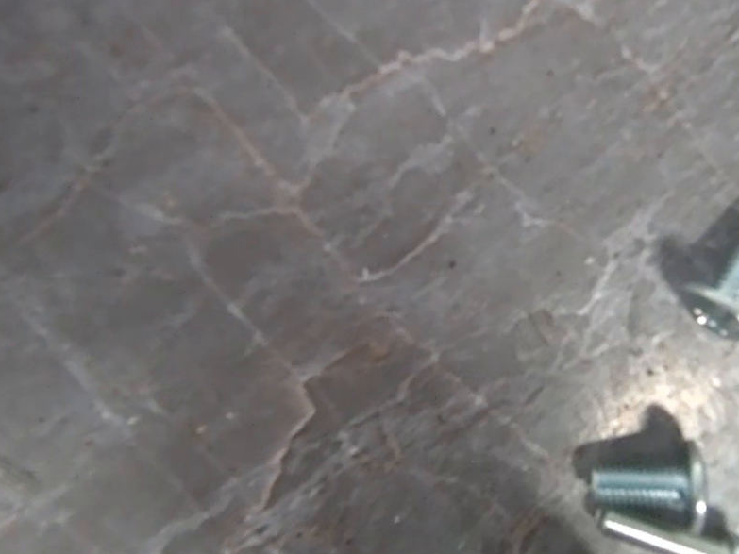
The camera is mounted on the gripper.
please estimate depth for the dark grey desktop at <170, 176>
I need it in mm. 84 millimetres
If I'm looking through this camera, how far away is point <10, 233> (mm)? 87 millimetres
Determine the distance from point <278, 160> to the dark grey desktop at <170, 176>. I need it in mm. 13 millimetres
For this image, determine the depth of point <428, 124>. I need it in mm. 79 millimetres
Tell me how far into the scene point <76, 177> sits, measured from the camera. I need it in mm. 85 millimetres
